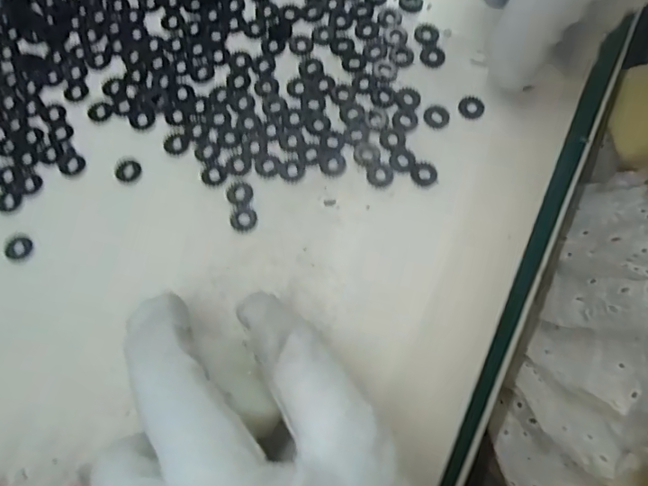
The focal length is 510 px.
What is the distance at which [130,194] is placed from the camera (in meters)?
0.209

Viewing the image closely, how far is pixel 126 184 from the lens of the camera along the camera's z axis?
21.0 cm

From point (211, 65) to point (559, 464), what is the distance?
11.70 inches

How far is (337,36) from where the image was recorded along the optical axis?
0.742 ft

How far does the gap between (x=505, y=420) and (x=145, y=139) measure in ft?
0.883

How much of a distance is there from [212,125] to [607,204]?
21.2 cm

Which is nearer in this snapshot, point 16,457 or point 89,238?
point 16,457

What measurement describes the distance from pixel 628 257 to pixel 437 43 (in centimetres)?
14.1

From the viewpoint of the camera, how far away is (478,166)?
0.205 m

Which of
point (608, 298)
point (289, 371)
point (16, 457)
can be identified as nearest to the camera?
point (289, 371)

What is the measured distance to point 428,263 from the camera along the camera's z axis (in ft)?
0.643

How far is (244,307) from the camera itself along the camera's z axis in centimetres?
16.8

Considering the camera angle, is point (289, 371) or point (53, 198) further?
point (53, 198)

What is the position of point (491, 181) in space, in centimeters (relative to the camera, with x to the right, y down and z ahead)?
(6.7, -2.5, 20.4)

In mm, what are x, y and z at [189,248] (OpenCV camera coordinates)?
(-53, 2, 202)

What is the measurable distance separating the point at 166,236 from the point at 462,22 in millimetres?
156

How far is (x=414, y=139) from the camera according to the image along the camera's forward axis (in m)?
0.210

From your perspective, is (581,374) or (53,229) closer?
(53,229)

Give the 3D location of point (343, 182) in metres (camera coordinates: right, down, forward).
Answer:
(0.008, -0.024, 0.205)

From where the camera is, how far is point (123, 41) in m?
0.230

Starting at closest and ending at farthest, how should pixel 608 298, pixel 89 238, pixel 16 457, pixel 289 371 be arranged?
pixel 289 371
pixel 16 457
pixel 89 238
pixel 608 298

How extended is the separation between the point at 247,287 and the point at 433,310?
7.1cm

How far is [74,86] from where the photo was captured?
223 millimetres
